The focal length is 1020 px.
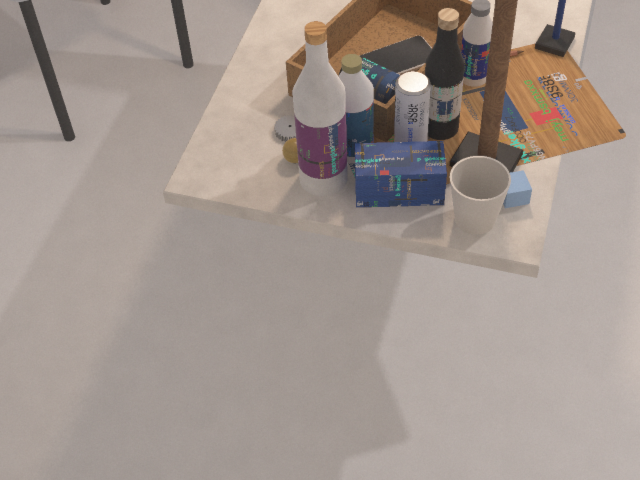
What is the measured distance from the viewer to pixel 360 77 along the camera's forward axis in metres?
1.511

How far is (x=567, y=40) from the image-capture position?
1.765 m

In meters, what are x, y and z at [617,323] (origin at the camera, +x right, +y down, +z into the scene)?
(0.626, 0.176, 2.137)

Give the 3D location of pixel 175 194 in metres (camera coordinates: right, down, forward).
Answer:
(-0.228, -0.072, 1.600)

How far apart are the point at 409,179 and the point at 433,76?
168 mm

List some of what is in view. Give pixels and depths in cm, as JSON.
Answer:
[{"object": "bottle", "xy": [320, 118], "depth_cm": 145.2}]

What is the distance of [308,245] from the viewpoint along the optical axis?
90.62 inches

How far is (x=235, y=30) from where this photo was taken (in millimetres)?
2783

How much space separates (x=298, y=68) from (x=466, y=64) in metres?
0.282

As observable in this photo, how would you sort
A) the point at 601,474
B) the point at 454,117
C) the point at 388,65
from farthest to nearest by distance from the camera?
the point at 601,474
the point at 388,65
the point at 454,117

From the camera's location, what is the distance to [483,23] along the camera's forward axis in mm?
1630

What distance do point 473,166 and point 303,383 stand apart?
0.744 metres

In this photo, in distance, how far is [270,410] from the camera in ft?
6.694

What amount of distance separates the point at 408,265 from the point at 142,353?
61.0 centimetres

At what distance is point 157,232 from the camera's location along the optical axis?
234.4 cm

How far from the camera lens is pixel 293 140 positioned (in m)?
1.607

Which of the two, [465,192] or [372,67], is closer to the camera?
[465,192]

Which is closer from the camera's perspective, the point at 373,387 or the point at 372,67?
the point at 372,67
